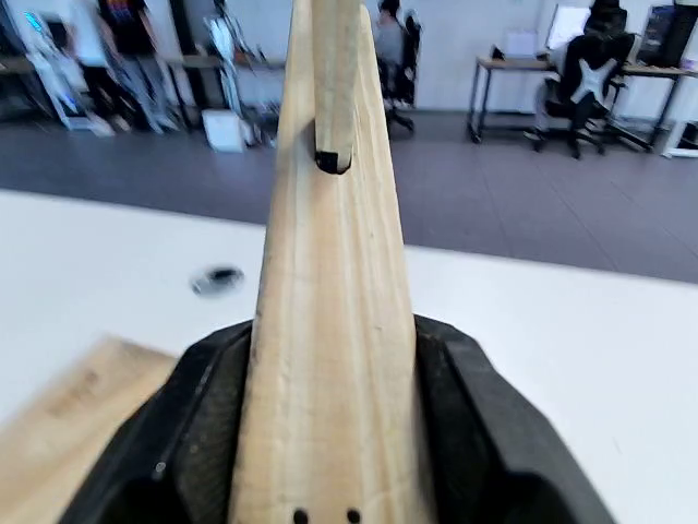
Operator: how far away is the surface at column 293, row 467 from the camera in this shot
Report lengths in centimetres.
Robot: 6.4
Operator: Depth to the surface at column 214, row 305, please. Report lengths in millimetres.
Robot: 297
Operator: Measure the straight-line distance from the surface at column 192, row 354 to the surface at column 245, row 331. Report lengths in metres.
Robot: 0.013
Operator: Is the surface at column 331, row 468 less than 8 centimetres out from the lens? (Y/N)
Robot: Y
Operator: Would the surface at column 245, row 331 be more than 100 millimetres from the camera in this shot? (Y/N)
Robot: N
